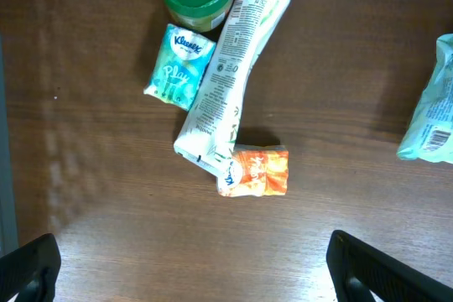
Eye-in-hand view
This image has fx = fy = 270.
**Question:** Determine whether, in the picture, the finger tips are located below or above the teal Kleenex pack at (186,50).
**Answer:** below

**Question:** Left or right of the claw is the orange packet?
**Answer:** right

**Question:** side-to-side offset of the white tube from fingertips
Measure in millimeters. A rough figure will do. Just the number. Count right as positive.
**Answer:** 10

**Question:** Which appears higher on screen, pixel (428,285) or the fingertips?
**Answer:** the fingertips

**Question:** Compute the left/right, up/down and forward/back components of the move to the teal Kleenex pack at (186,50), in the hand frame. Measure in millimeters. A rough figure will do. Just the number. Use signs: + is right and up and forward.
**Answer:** -8, 44, 212

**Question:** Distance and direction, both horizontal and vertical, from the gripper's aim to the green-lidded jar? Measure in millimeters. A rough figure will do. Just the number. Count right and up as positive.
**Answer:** 3, 76

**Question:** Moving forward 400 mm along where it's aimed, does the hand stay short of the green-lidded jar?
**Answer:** no

